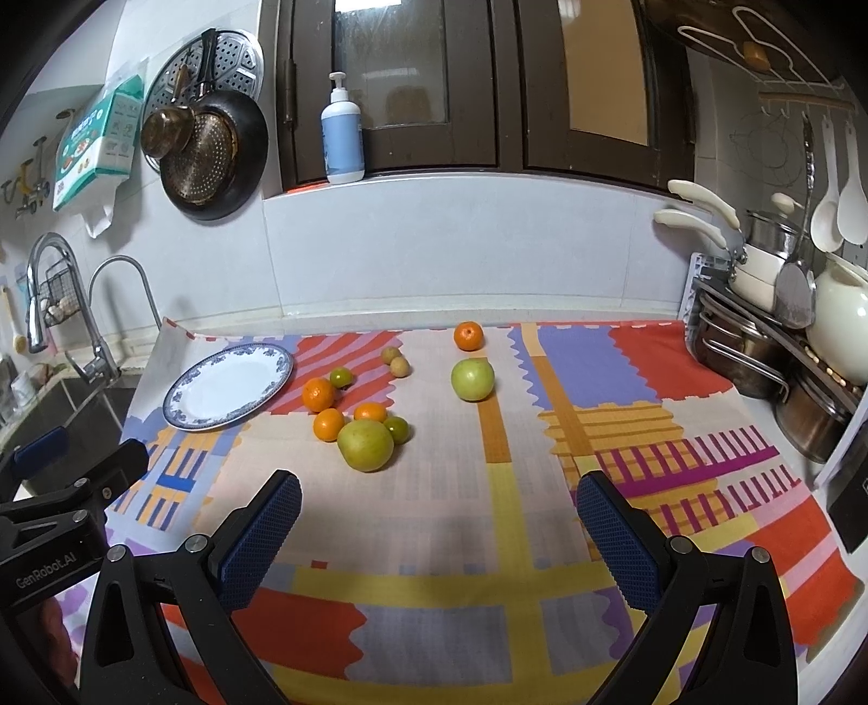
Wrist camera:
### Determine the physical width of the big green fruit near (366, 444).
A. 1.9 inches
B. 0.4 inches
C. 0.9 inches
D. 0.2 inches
A

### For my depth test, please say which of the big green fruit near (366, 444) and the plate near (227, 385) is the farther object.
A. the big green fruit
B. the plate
B

